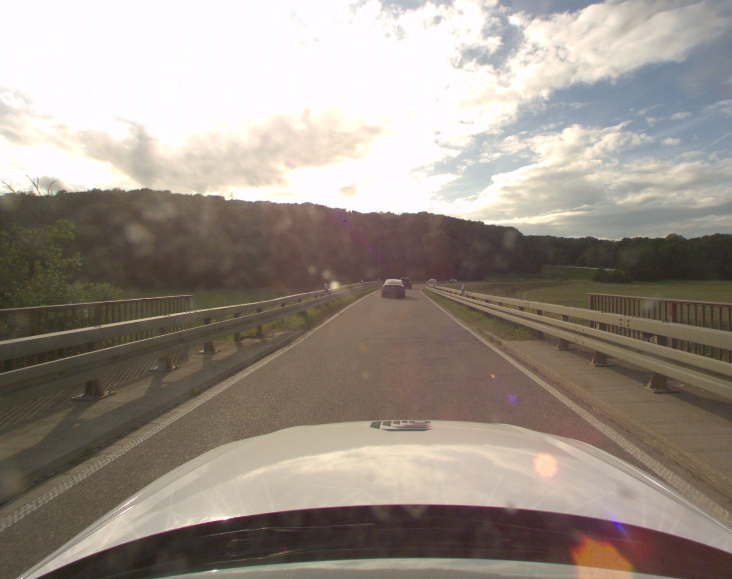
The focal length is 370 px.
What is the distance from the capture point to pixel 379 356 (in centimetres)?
700

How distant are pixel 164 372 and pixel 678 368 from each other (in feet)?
21.1

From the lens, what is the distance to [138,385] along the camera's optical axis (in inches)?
199

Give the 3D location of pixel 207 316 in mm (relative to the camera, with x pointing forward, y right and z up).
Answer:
(7354, -2964, -504)

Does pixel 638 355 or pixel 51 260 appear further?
pixel 51 260

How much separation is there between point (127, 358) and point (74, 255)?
1353 centimetres

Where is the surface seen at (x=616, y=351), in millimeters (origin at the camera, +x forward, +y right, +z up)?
(4559, 3256, -789)

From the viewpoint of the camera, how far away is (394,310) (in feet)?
53.3

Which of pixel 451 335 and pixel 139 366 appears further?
pixel 451 335

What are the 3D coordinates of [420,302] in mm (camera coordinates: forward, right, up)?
(21596, 3311, -749)

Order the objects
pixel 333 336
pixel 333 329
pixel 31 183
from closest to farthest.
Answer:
pixel 333 336
pixel 333 329
pixel 31 183

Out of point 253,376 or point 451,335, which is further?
point 451,335

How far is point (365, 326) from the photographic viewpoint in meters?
11.2

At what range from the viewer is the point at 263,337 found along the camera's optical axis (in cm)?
937

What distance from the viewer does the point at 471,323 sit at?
11696 millimetres

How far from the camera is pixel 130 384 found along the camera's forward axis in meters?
5.07

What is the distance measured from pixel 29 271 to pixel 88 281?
16.1ft

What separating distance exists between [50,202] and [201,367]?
1066 cm

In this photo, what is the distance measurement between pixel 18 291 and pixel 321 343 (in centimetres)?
1046

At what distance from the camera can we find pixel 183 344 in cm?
602

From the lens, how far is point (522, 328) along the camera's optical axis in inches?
335

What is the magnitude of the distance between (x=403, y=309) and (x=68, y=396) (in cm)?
1319

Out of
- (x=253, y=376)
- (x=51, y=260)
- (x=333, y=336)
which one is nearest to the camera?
(x=253, y=376)
